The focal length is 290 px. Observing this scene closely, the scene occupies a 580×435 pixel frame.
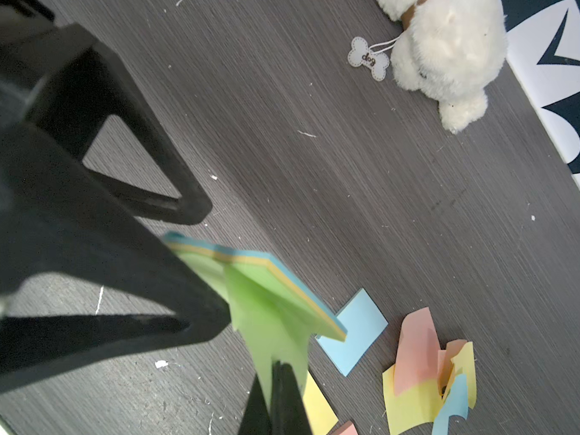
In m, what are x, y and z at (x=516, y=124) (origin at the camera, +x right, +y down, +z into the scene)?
(0.330, -0.126, 0.429)

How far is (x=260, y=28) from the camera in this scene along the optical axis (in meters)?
0.321

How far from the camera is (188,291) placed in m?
0.081

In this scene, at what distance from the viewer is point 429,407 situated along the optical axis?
338mm

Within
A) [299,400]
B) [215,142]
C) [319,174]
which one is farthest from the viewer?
[319,174]

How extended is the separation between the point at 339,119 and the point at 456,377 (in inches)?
12.00

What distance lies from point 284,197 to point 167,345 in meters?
0.231

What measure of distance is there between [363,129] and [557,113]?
33.7 cm

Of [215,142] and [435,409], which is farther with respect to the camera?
[435,409]

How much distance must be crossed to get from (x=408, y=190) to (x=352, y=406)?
24.4 cm

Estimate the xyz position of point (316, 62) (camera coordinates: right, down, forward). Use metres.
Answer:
(0.030, -0.172, 0.338)

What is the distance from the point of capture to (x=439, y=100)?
0.352 metres

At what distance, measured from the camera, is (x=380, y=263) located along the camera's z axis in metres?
0.344

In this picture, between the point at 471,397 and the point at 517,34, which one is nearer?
the point at 471,397

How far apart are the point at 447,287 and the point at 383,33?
0.312 meters

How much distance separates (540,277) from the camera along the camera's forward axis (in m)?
0.419

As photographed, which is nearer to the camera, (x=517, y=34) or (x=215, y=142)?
(x=215, y=142)

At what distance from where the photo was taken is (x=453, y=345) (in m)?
0.356

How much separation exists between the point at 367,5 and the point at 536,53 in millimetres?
274

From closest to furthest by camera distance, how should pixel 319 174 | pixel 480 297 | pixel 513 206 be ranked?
pixel 319 174
pixel 480 297
pixel 513 206

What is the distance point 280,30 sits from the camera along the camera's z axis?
32.8 centimetres

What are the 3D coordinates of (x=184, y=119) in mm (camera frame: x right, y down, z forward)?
(-110, -94, 289)

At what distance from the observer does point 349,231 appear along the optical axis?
335mm
